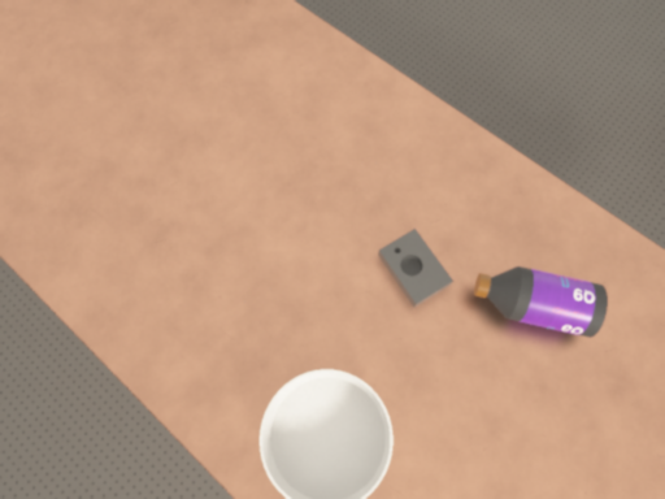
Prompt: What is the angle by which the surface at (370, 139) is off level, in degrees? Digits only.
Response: 0

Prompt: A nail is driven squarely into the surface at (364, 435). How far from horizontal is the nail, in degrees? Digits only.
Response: 90

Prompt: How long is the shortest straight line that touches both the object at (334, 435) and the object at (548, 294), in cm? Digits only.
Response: 18.4

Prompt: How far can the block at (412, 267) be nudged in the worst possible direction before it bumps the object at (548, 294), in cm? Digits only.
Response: 2.9

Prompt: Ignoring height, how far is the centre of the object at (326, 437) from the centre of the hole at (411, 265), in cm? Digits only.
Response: 24.6

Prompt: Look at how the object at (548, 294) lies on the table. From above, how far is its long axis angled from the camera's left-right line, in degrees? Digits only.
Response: 14

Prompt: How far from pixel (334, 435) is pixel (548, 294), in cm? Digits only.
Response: 31.8

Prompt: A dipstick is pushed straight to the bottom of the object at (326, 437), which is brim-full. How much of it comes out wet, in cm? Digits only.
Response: 6.1

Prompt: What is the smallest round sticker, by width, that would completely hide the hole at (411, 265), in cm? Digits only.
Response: 3.0

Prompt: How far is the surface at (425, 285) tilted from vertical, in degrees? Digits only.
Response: 90

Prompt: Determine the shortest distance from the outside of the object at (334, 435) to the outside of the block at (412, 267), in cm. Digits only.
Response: 12.7

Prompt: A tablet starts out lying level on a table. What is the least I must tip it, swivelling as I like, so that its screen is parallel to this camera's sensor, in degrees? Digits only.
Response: 20

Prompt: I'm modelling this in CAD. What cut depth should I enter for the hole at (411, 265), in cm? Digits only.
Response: 1.5

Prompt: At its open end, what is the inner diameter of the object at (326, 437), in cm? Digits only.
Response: 14.7

